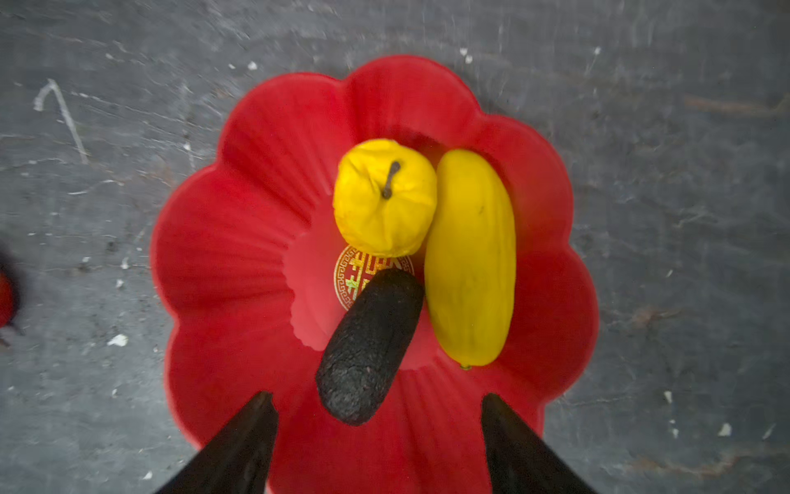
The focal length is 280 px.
Operator: For someone being photographed and looking back at this camera, is the red flower-shaped fruit bowl at <253, 263> on their right or left?
Robot: right
Operator: To close the sideways distance to the yellow fruit at <470, 249>, should the arm shift left or right as seen by the wrist camera?
Robot: right
